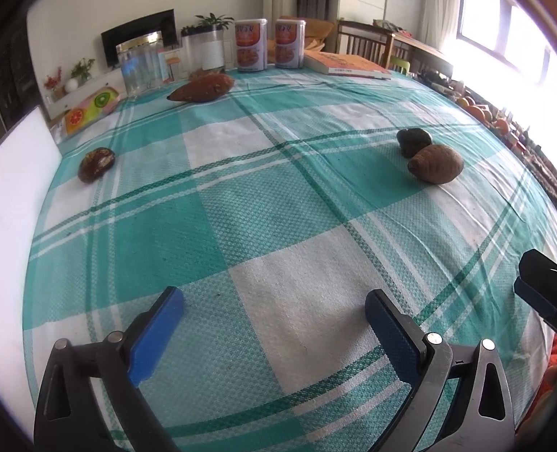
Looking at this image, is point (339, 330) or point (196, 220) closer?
point (339, 330)

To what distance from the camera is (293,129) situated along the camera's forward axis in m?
0.219

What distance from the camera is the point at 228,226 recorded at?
0.460 feet

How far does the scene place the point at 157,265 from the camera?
0.396 ft

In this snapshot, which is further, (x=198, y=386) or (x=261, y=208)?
(x=261, y=208)

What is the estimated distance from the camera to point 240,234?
0.448ft

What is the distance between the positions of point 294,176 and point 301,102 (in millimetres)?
166

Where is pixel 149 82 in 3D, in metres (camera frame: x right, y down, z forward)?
(-0.242, -0.274, 0.306)

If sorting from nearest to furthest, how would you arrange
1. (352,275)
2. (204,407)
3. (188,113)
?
(204,407) < (352,275) < (188,113)

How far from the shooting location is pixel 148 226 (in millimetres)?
138

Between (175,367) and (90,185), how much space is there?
0.646 ft

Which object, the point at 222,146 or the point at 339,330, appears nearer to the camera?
the point at 339,330

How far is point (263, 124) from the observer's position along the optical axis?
0.223 m

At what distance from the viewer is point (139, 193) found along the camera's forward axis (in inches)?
6.22

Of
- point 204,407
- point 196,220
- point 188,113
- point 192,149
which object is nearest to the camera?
point 204,407

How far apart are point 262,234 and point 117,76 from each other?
2.761 m

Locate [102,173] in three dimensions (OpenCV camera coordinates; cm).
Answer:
(-18.1, -5.5, 17.3)

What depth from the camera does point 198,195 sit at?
0.156 m

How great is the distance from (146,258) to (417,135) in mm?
259

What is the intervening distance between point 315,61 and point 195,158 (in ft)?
1.292

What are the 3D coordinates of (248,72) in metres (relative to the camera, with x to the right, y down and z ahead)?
(-0.059, -0.314, 0.375)

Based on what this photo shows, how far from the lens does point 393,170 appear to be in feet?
0.610

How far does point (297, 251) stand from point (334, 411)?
0.303ft
